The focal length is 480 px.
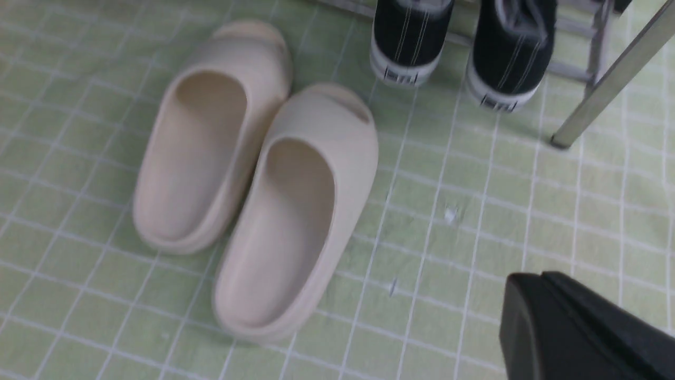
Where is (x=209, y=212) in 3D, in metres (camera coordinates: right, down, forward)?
(-0.127, 0.013, 0.442)

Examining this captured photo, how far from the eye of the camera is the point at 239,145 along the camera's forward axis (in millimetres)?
458

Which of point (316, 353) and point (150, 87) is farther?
point (150, 87)

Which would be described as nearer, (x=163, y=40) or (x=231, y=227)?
(x=231, y=227)

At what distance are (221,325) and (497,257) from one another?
27.3 cm

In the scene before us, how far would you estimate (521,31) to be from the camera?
1.327ft

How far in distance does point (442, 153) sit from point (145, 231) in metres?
0.318

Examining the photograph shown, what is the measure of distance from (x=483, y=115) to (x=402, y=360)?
0.299 meters

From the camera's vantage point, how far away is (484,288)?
0.467 m

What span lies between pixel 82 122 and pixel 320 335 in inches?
13.77

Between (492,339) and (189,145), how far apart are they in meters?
0.354

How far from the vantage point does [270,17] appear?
0.609 meters

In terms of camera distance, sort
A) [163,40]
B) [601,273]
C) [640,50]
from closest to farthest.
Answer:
[640,50] → [601,273] → [163,40]

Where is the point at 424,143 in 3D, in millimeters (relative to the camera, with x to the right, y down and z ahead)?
(87, -62, 540)

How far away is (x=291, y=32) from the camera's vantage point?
1.968ft

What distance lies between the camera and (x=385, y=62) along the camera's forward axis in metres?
0.459

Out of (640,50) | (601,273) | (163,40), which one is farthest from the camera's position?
(163,40)

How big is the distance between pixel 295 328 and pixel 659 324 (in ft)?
1.139

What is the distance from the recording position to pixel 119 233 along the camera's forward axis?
0.472 metres

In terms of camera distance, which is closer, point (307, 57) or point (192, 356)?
point (192, 356)

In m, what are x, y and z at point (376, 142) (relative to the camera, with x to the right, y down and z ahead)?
(0.031, -0.060, 0.509)

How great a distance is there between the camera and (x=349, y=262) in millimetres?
471

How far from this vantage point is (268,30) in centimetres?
57.3
